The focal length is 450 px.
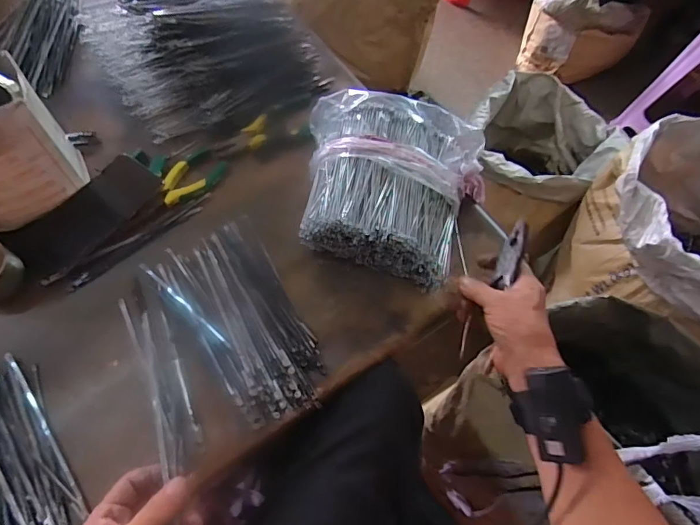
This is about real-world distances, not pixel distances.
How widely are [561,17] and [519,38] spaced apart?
0.355 meters

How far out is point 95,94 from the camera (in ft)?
2.085

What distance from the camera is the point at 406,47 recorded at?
3.617 feet

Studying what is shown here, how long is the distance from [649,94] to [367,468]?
1.533 m

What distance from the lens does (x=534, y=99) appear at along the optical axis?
1.023 m

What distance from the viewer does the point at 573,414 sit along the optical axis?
347 millimetres

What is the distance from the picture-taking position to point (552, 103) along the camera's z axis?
1011 millimetres

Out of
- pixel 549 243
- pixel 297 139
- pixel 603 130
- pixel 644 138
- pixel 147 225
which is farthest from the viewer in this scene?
pixel 549 243

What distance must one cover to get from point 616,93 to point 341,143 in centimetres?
186.8

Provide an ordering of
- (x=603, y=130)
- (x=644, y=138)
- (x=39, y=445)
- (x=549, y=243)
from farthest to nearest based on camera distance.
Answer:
(x=549, y=243) → (x=603, y=130) → (x=644, y=138) → (x=39, y=445)

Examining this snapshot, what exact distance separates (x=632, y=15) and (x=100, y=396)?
175.1 cm

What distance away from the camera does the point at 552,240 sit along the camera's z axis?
1.108 meters

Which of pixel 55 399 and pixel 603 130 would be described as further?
pixel 603 130

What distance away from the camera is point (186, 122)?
1.966ft

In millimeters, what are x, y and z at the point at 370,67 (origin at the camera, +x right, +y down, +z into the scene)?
(52, -505, 1171)

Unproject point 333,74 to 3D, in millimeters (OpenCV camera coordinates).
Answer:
(-26, -283, 679)

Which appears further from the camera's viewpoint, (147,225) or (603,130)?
(603,130)

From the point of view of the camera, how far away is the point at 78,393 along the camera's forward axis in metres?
0.467

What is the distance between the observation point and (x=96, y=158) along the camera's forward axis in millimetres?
603

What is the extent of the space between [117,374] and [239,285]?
15.6 cm

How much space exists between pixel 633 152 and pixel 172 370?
0.721 meters

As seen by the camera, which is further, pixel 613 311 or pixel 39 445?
pixel 613 311

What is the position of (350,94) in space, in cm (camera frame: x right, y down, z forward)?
(0.0, -20.3, 54.7)
